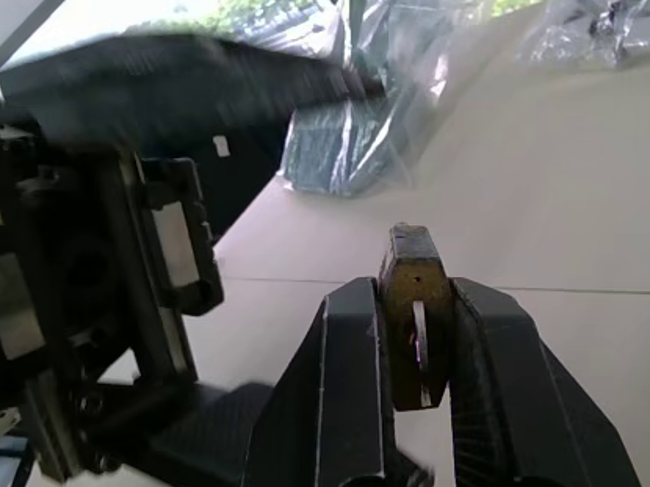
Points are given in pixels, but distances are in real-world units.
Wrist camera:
How far is pixel (295, 382) away from pixel (417, 281)? Round it.
3 cm
What's the z-distance of pixel (295, 382) from the camera? Round it.
7 cm
Where along the depth axis is the brass padlock located at (412, 309), counting from the camera? Round it.
9 cm
How far is pixel (417, 281) beyond pixel (282, 396) as seen from the camera? Round it.
2 cm
Relative to pixel (340, 365), how far back does pixel (124, 135) sit? Round it.
2 cm
what is distance between pixel (340, 365) and the brass padlock located at (412, 309)
Round it.
2 cm
